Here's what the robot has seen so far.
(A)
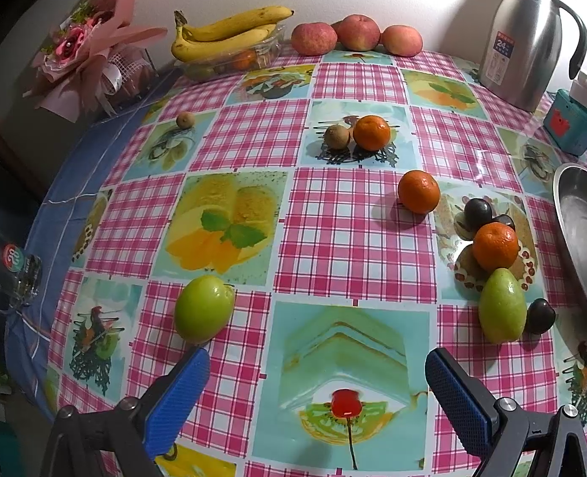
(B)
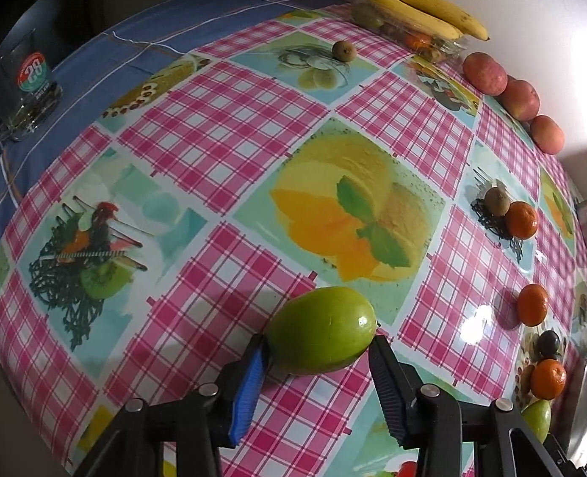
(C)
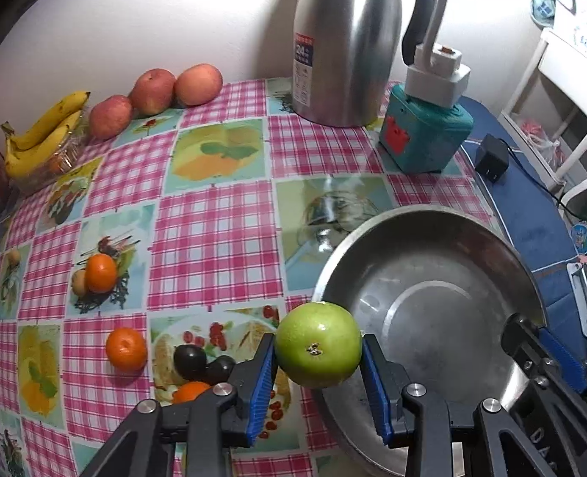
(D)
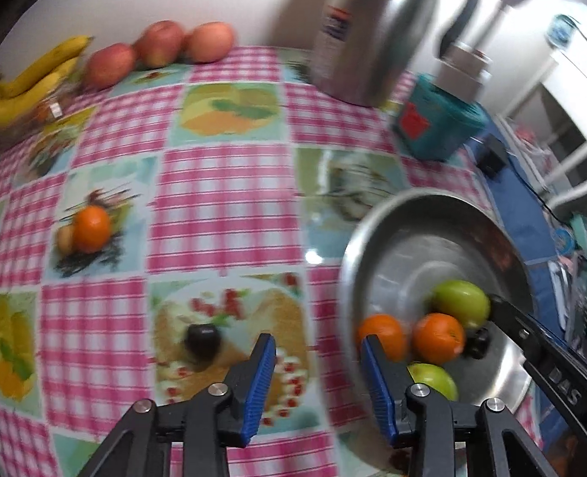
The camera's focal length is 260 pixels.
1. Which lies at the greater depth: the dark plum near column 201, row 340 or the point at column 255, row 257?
The point at column 255, row 257
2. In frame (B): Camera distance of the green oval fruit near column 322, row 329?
0.097 m
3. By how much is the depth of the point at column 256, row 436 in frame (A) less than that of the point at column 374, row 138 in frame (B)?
0.057 m
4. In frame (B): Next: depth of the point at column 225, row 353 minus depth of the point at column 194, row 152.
-0.041 m
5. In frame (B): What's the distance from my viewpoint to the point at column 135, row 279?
0.125 m
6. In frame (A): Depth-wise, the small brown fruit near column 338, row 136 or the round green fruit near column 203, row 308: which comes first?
The round green fruit
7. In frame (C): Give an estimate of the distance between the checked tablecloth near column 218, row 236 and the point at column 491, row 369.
0.279 m
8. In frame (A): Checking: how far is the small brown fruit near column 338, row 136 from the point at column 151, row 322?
0.237 m
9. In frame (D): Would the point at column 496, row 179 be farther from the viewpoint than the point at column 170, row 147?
Yes
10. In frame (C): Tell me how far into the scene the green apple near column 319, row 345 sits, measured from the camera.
0.084 m
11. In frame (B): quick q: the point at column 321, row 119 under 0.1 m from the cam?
No
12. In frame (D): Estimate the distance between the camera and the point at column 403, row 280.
0.203 m
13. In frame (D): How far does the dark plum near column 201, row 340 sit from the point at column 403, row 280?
0.163 m
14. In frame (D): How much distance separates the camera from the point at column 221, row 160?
0.224 m
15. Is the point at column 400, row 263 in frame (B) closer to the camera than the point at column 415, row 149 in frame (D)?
Yes
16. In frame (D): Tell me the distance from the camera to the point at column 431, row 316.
0.171 m
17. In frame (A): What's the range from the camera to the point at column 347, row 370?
0.152 m
